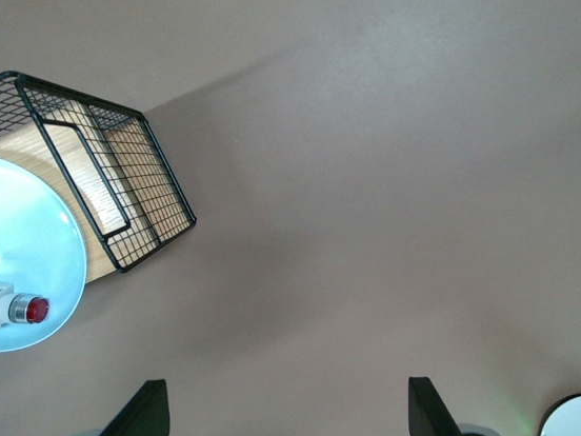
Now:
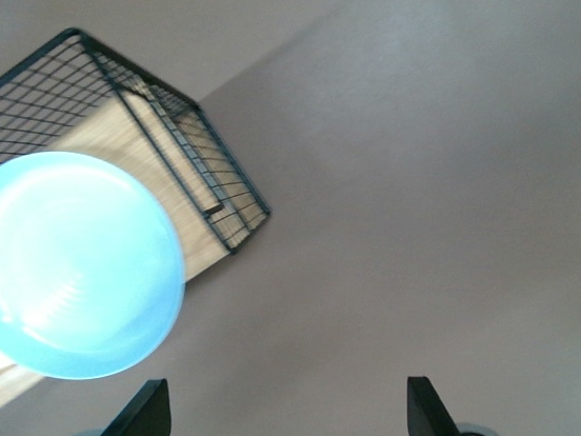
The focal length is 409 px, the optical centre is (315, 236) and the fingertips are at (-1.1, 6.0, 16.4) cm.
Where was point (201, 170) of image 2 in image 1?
[118, 190]
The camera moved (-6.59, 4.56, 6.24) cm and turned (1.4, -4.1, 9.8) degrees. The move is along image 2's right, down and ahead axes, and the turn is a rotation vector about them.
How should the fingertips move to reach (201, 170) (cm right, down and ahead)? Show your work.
In image 1: (118, 190)
Lens distortion: small
With the camera's turn undone = (118, 190) rotated by (-1.4, 4.1, -9.8) degrees = (149, 232)
Shift in y = 232 − 170 = 62 px
Pixels from centre = 232 − 236 = -4 px
Depth = (focal length × move down − pixels from centre × move ahead) / shift = (409 × 4.56 − (-4) × 6.24) / 62 = (1865.04 − (-24.96)) / 62 = 1890 / 62 = 30.5 cm
Right of the camera = (x − centre x) × depth / focal length = (201 − 315) × 30.5 / 409 = -8.5 cm
Down from the camera = (y − centre y) × depth / focal length = (170 − 236) × 30.5 / 409 = -4.9 cm
Offset = (right, down, depth) − fingertips = (-8.5, -4.9, 30.5) − (-1.1, 6.0, 16.4) = (-7.4, -10.9, 14.1) cm
Is that point where the fingertips would close? no
